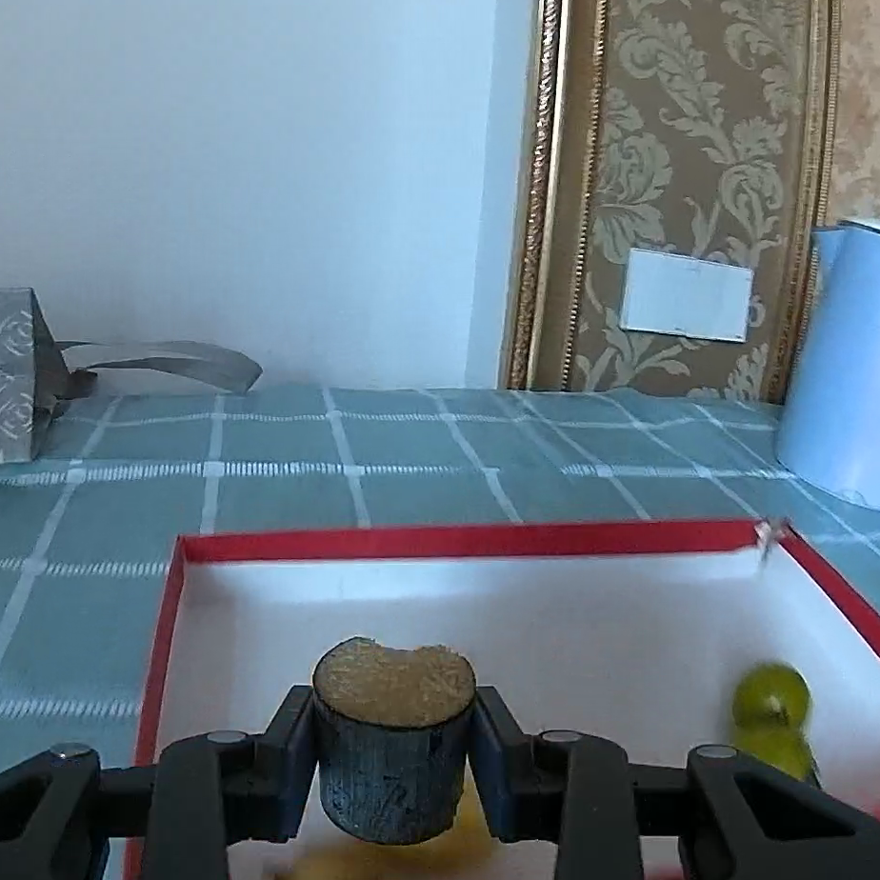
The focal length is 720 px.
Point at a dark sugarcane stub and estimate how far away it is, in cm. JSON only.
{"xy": [391, 712], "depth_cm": 13.2}
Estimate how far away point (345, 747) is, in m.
0.133
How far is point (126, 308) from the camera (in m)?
0.679
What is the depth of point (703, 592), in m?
0.349
